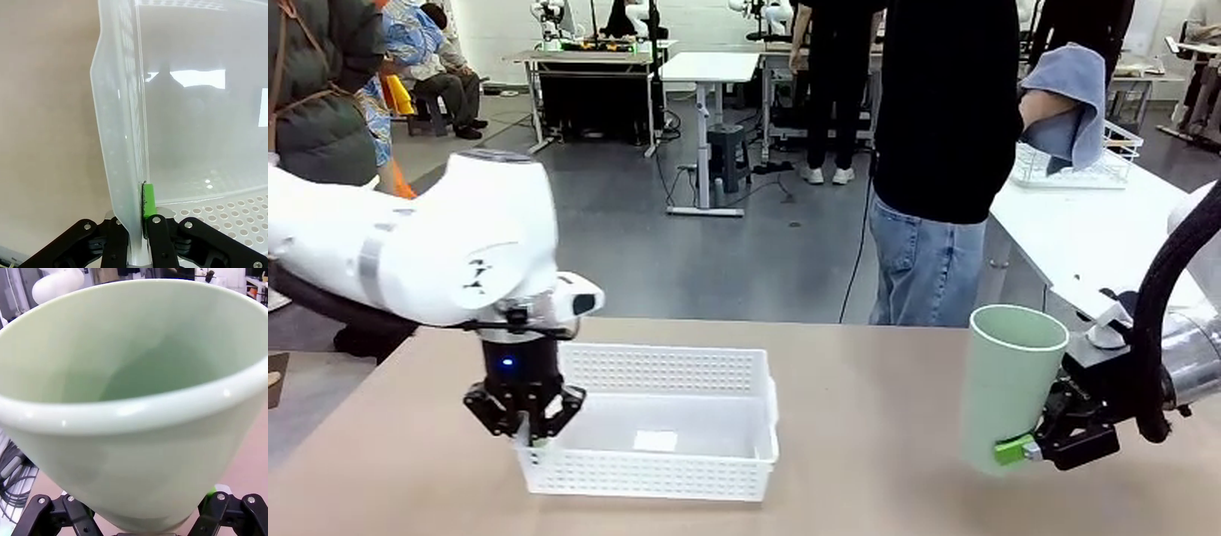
Depth to the spot at (253, 440), please.
[A] 0.28 m
[B] 0.44 m
=> A
How far back from the lens is the spot at (115, 278)?
[A] 4.95 m
[B] 3.15 m
[C] 12.25 m
[D] 7.79 m
=> B
At what distance from the camera does the spot at (265, 305) appear?
[A] 2.01 m
[B] 3.61 m
=> A
Work out how far the spot at (252, 459) is from the camera's viewpoint.
[A] 0.12 m
[B] 0.26 m
=> B
depth of the spot at (14, 308)
[A] 5.27 m
[B] 2.57 m
=> B
Next, the distance between the spot at (253, 440) and the spot at (25, 287).
[A] 10.40 m
[B] 2.26 m
[C] 4.85 m
=> C
From where the camera stands, is the spot at (25, 287) or the spot at (97, 288) closer?
[A] the spot at (97, 288)
[B] the spot at (25, 287)
=> A
